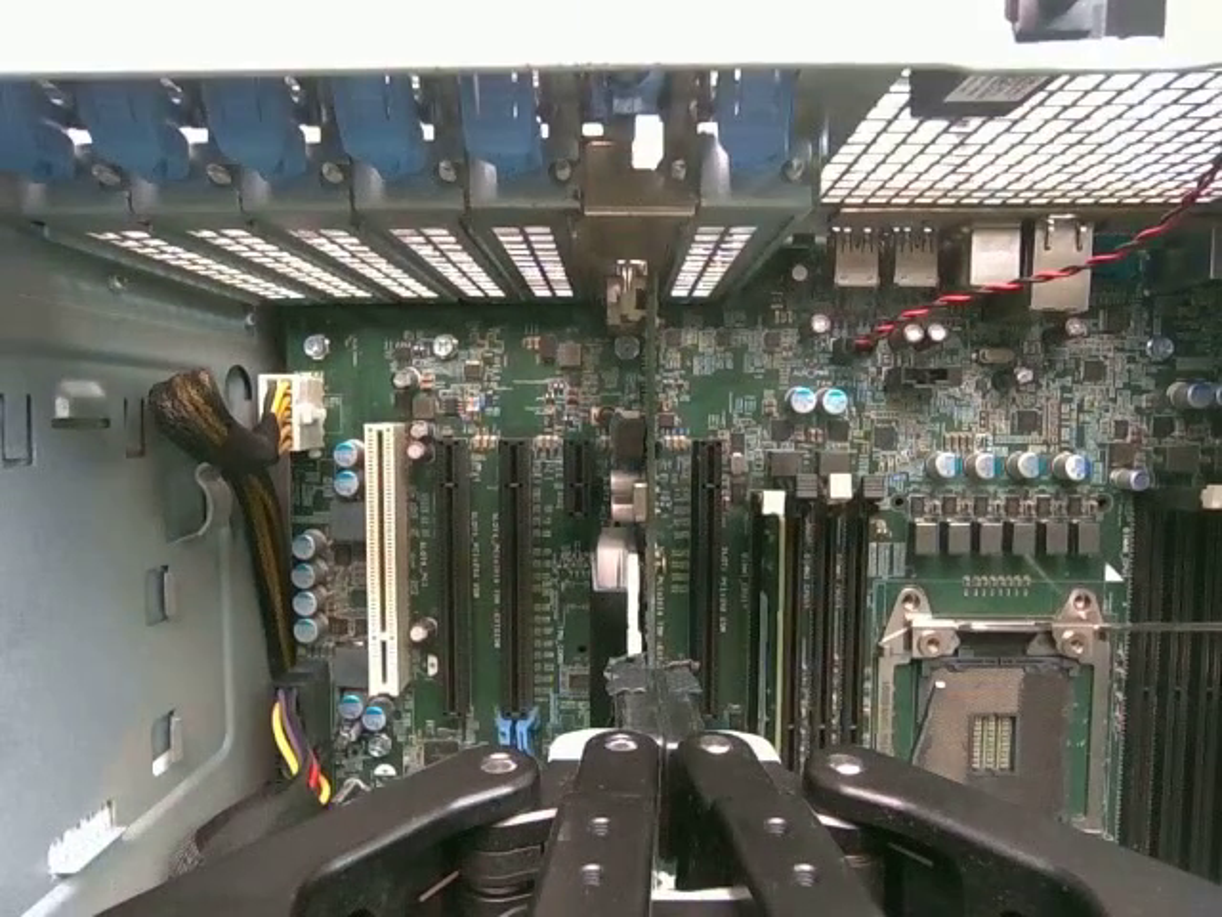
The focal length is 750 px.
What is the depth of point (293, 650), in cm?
24.6
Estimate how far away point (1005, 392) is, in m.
0.240
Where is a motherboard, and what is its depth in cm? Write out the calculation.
Location: (875, 539)
Endpoints: (293, 510), (1130, 549)
Apparent size = sqrt((1130 - 293)**2 + (549 - 510)**2) = 838 px
True size ~ 27.4 cm
Distance from the camera = focal length * true size / apparent size = 750 * 27.4 / 838 = 24.5 cm
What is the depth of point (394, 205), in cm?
13.4
